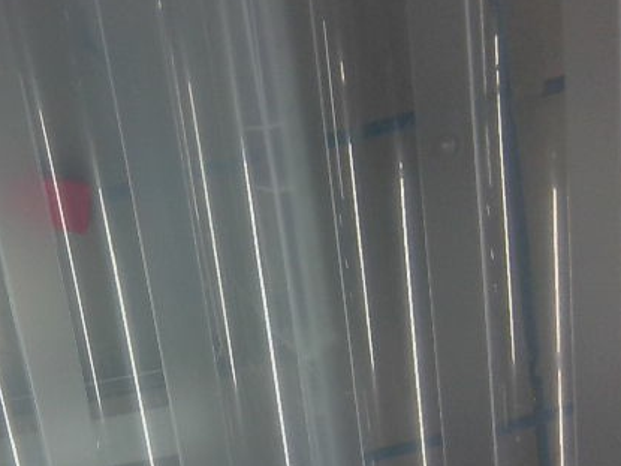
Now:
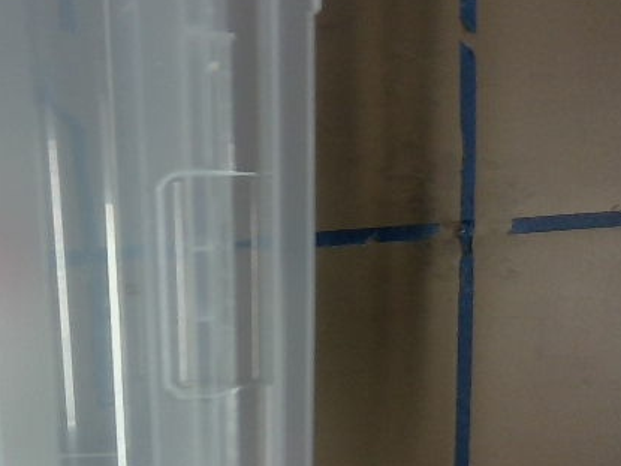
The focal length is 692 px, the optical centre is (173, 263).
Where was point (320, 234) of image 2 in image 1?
[365, 125]
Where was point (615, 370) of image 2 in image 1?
out of view
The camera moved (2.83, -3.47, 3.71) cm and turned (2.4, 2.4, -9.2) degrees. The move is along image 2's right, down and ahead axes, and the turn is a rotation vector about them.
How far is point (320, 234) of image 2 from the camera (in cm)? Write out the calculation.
In image 1: (365, 125)
Lens distortion: small
With the camera's turn undone = (365, 125) rotated by (-2.4, -2.4, 9.2) degrees = (350, 186)
Parallax in y = 186 - 234 = -48 px
Pixels from centre = 186 - 263 = -77 px
Depth = (focal length * move down - pixels from centre * move ahead) / parallax = (692 * (-3.47) - (-77) * 3.71) / (-48) = (-2401.24 - (-285.67)) / (-48) = -2115.57 / (-48) = 44.1 cm
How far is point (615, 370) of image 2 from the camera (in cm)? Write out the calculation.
In image 1: out of view, so can't triangulate
Depth by eye ~ 46.0 cm
